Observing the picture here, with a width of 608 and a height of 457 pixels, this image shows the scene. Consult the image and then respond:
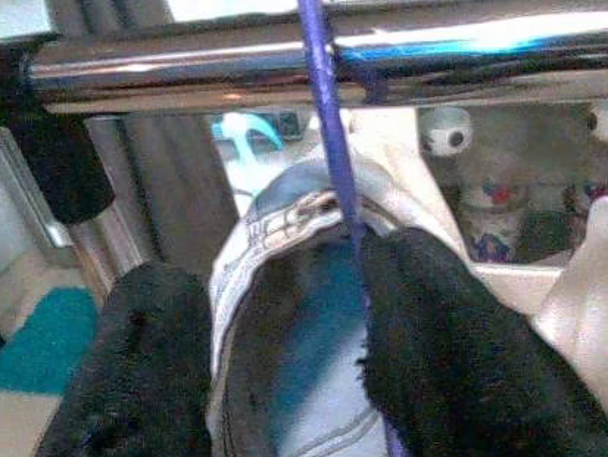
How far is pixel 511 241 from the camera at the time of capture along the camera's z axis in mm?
670

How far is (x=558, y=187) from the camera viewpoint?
65.4cm

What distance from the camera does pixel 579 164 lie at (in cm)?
63.6

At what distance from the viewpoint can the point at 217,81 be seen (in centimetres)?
16.4

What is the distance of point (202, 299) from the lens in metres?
0.082

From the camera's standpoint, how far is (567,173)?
2.107 ft

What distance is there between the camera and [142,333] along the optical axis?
2.89 inches
